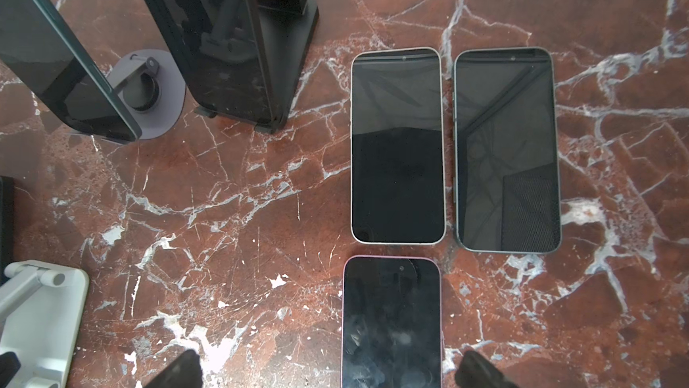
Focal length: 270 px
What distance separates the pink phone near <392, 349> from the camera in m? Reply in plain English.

Somewhere near 0.196 metres.

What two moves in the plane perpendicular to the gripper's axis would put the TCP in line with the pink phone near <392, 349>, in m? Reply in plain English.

Shift 0.050 metres to the right and 0.086 metres down.

